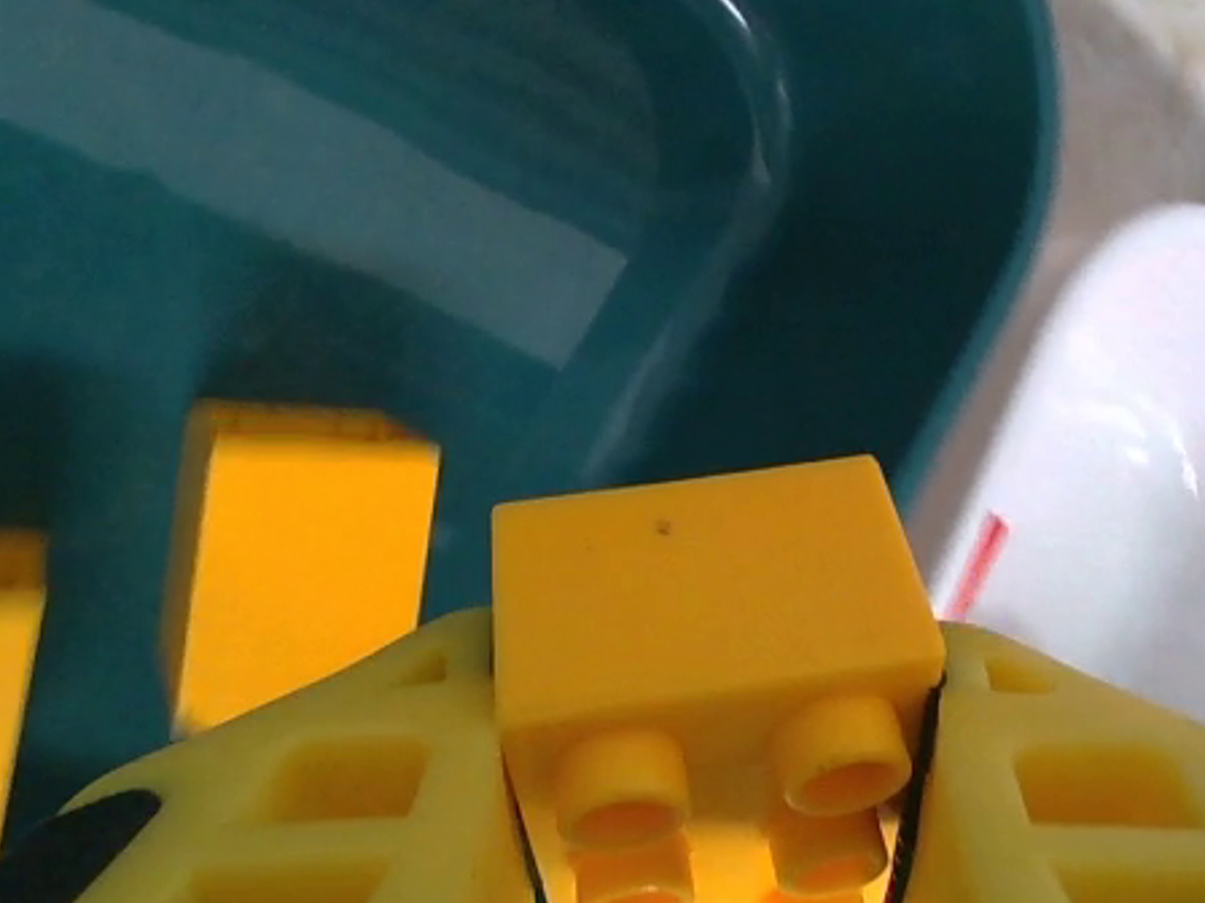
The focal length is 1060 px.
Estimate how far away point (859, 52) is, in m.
0.200
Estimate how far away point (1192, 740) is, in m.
0.069
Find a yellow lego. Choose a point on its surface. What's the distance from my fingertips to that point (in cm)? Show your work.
Where the fingertips would meet: at (720, 685), depth ~ 9.4 cm
Yellow lego: at (719, 646), depth ~ 7.2 cm
Forward = object depth - fingertip depth = 7.2 - 9.4 = -2.2 cm
Right of the fingertips ~ 0.0 cm
Down from the fingertips ~ -1.1 cm
Distance = sqrt(forward**2 + right**2 + down**2) = sqrt((-2.2)**2 + 0.0**2 + (-1.1)**2) = 2.5 cm
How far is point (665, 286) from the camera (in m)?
0.213
